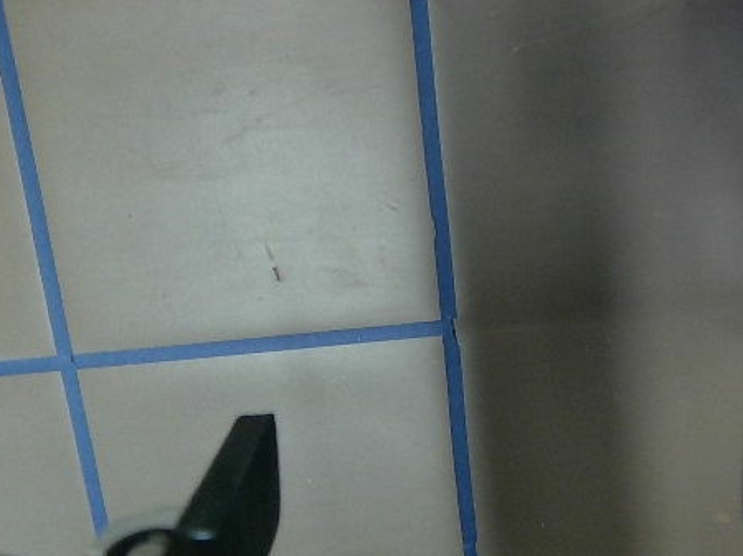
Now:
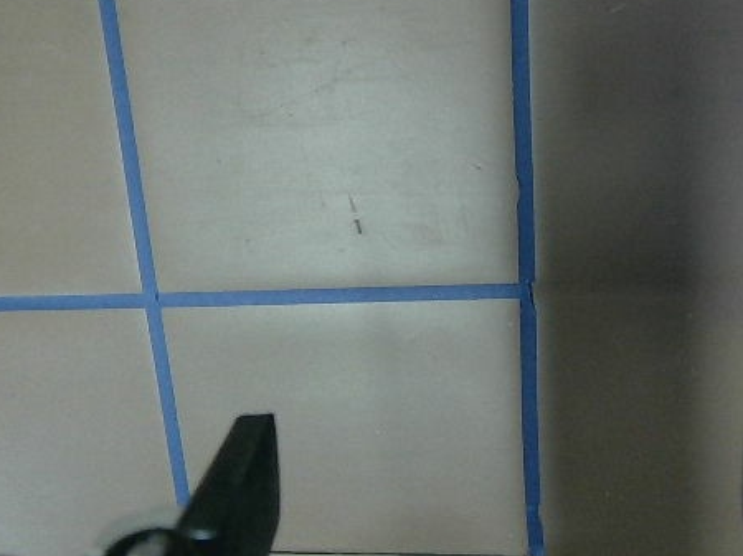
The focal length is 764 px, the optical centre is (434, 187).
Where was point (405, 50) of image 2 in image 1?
[313, 97]
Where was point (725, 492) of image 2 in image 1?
[655, 513]
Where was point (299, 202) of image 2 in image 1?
[215, 253]
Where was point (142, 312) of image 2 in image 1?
[58, 375]
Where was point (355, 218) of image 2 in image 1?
[273, 266]
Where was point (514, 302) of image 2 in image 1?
[437, 340]
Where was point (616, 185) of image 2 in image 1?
[528, 218]
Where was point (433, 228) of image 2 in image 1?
[351, 271]
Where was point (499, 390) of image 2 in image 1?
[427, 429]
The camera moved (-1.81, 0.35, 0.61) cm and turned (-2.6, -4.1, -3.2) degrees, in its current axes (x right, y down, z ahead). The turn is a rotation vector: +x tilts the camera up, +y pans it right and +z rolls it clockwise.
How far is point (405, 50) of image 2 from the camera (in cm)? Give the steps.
Match in image 1: (313, 97)
Lens distortion: small
Corrected for the turn = (313, 97) rotated by (2.6, 4.1, 3.2) degrees = (374, 57)
Disparity in x = 374 - 405 = -31 px
Pixels from centre = 374 - 434 = -60 px
Depth = (focal length · move right - pixels from centre · move ahead) / disparity = (764 · (-1.81) - (-60) · 0.61) / (-31) = (-1382.84 - (-36.6)) / (-31) = -1346.24 / (-31) = 43.4 cm
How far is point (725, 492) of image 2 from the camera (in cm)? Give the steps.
Match in image 1: (655, 513)
Lens distortion: small
Corrected for the turn = (655, 513) rotated by (2.6, 4.1, 3.2) degrees = (693, 493)
Disparity in x = 693 - 725 = -32 px
Pixels from centre = 693 - 434 = 259 px
Depth = (focal length · move right - pixels from centre · move ahead) / disparity = (764 · (-1.81) - 259 · 0.61) / (-32) = (-1382.84 - 157.99) / (-32) = -1540.83 / (-32) = 48.2 cm
